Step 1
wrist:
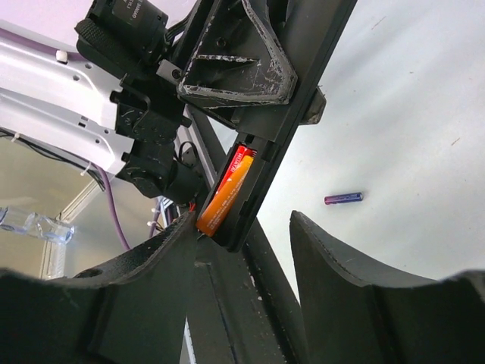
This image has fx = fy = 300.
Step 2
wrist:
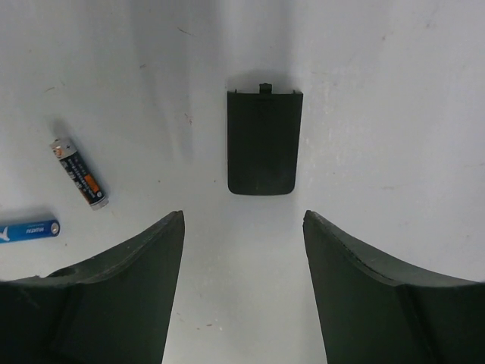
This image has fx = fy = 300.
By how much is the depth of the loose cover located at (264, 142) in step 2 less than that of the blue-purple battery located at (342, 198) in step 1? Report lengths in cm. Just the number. 19
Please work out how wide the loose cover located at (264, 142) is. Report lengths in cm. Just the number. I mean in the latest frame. 4
